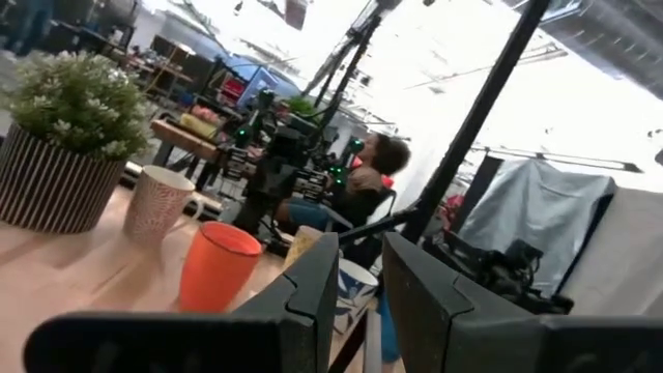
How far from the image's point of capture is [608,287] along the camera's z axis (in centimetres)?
197.6

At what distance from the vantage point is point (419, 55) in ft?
13.994

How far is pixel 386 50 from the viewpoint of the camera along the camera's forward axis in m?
4.529

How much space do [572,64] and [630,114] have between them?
59.8 centimetres

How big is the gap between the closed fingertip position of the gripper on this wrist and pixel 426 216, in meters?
0.747

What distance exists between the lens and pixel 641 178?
8.390 ft

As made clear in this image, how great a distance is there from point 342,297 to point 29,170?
0.454 m

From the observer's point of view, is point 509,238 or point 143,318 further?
point 509,238

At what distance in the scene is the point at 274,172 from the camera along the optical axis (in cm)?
58.4

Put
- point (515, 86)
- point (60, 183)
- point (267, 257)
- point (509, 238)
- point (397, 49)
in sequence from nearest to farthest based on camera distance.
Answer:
1. point (60, 183)
2. point (267, 257)
3. point (509, 238)
4. point (515, 86)
5. point (397, 49)

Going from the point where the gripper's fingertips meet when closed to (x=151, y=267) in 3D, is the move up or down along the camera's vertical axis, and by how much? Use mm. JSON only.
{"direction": "down", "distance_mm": 93}

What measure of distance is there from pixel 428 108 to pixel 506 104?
1.435 m

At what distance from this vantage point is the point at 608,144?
9.755 ft

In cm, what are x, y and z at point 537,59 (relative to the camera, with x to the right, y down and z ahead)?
(180.6, -115.4, 295.3)

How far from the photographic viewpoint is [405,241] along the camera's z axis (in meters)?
0.096

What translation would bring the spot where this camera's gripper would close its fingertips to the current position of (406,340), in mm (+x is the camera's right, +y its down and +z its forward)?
(7, 17, -29)

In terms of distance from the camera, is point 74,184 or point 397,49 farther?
point 397,49

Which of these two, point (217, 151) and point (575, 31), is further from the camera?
point (575, 31)

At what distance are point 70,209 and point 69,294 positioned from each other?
0.141m

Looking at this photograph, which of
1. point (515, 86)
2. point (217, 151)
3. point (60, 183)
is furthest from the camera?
point (515, 86)

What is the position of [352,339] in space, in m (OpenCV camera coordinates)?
(0.031, 0.247, 0.550)

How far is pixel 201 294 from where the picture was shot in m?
0.421

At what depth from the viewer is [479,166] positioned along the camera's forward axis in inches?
143.14

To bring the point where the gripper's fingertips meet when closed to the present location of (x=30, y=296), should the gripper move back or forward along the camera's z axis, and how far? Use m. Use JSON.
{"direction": "forward", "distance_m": 0.220}

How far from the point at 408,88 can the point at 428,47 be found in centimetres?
93.8

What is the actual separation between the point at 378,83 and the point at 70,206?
15.863ft

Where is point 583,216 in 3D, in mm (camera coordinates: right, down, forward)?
(1665, 177, 2212)
